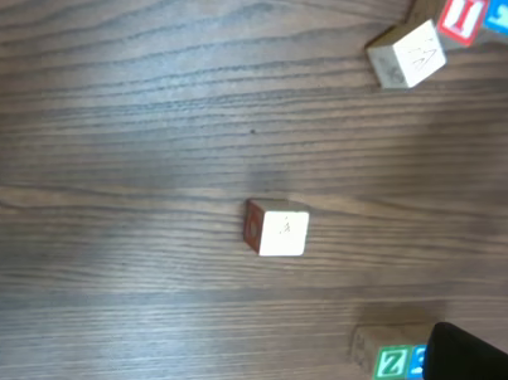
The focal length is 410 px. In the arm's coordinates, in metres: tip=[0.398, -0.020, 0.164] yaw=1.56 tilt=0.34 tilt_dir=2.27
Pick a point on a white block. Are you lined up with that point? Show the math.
White block: at (406, 54)
Going straight down, the gripper lands at: (131, 191)
Error right in the picture ≈ 0.166 m
Error up in the picture ≈ 0.085 m
Picture right, in the arm's axes = (cos(yaw), sin(yaw)) = (cos(1.56), sin(1.56)) = (0.011, 1.000)
Picture up, in the arm's axes = (-sin(yaw), cos(yaw)) = (-1.000, 0.011)
Move = error right × picture right + error up × picture up = 0.166 × (0.011, 1.000) + 0.085 × (-1.000, 0.011) = (-0.083, 0.167) m
New position = tip + move = (0.398, -0.020) + (-0.083, 0.167) = (0.315, 0.147) m
Distance to move = √((-0.083)² + 0.167²) = 0.186 m
Lined up (within 0.02 m)? 0.186 ≥ 0.02, so no
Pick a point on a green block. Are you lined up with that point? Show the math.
Green block: at (395, 355)
Going straight down, the gripper lands at: (131, 191)
Error right in the picture ≈ 0.191 m
Error up in the picture ≈ -0.131 m
Picture right, in the arm's axes = (cos(yaw), sin(yaw)) = (cos(1.56), sin(1.56)) = (0.011, 1.000)
Picture up, in the arm's axes = (-sin(yaw), cos(yaw)) = (-1.000, 0.011)
Move = error right × picture right + error up × picture up = 0.191 × (0.011, 1.000) + (-0.131) × (-1.000, 0.011) = (0.133, 0.190) m
New position = tip + move = (0.398, -0.020) + (0.133, 0.190) = (0.531, 0.170) m
Distance to move = √(0.133² + 0.190²) = 0.232 m
Lined up (within 0.02 m)? 0.232 ≥ 0.02, so no
